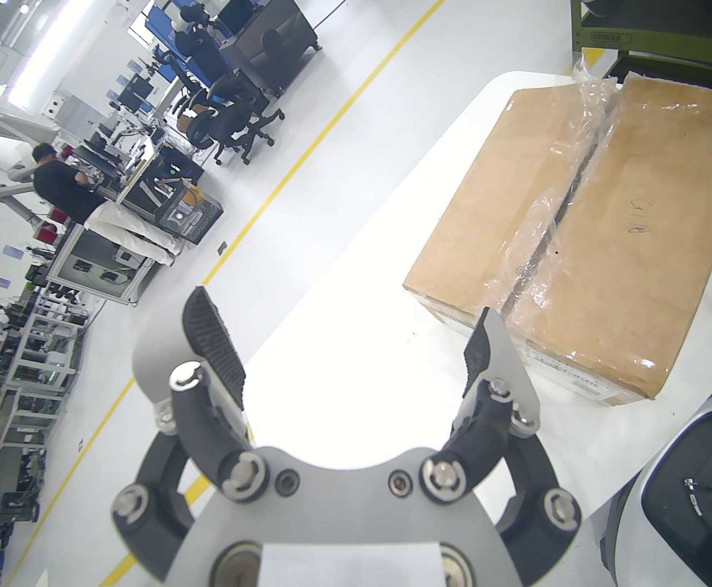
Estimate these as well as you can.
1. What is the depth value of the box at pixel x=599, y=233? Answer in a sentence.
The image puts the box at pixel x=599, y=233 at a depth of 0.8 ft.
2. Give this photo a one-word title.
Workshop
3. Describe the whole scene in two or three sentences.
An open two-fingered gripper reaches over a white table that holds a large cardboard box sealed with clear tape. Behind it is a bright indoor workspace with a pale floor marked by a yellow line. A person in a dark top and light trousers stands at a workbench, with office chairs and desks nearby.
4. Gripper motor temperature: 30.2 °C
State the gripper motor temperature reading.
30.2 °C
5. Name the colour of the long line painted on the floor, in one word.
Yellow
